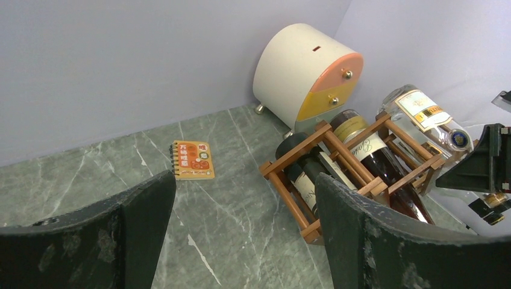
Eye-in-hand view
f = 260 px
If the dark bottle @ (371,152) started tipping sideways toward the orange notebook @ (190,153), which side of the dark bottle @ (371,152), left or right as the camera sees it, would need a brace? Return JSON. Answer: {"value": "left"}
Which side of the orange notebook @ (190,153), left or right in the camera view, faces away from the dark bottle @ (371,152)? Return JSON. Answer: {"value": "left"}
